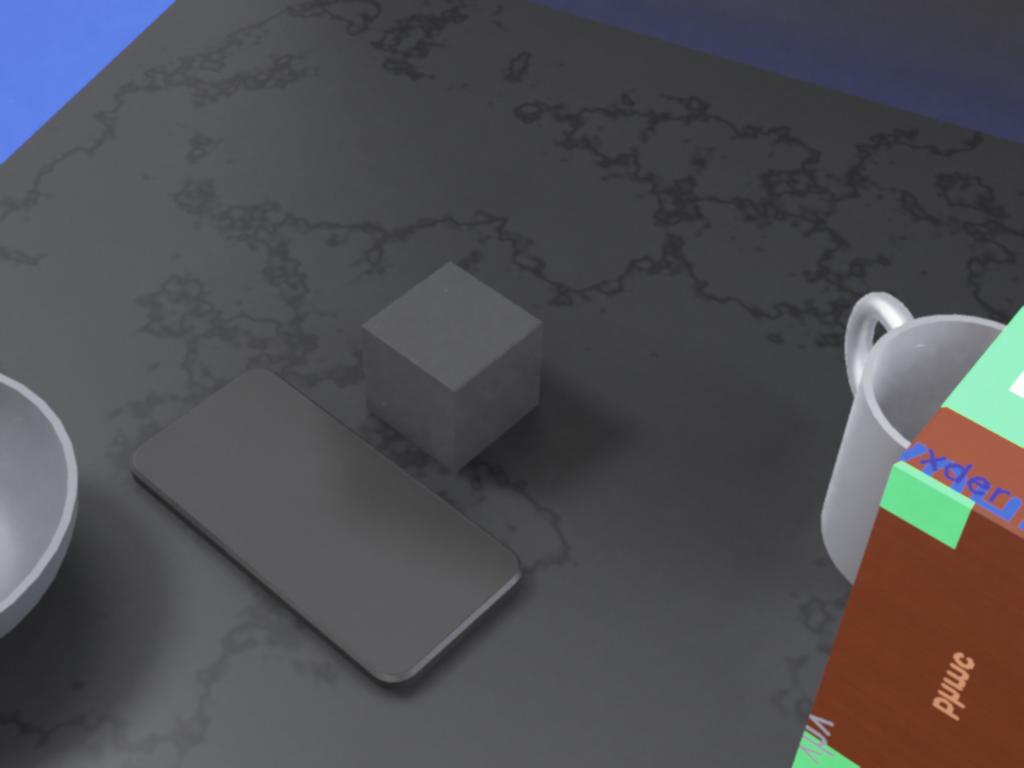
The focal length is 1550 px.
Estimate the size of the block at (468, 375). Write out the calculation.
True size: about 7.0 cm
Opposite edges: (381, 311), (523, 416)
Apparent size = sqrt((523 - 381)^2 + (416 - 311)^2) = 177 px
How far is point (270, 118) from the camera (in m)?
0.72
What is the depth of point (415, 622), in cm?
52.7
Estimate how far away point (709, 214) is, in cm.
68.2
